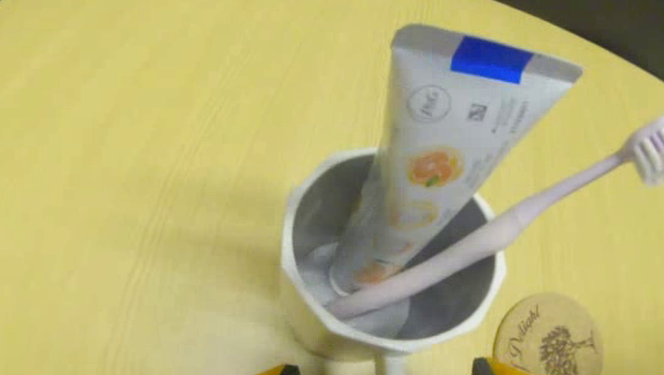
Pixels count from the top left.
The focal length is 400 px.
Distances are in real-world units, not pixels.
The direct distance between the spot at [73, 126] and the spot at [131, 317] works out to 180mm.
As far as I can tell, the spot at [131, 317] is 203mm from the camera.
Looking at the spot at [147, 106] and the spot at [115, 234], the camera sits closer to the spot at [115, 234].
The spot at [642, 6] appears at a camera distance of 382mm.
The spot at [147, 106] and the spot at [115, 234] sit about 118mm from each other.
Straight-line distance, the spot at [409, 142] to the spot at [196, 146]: 203mm.
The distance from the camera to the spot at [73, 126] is 266mm.
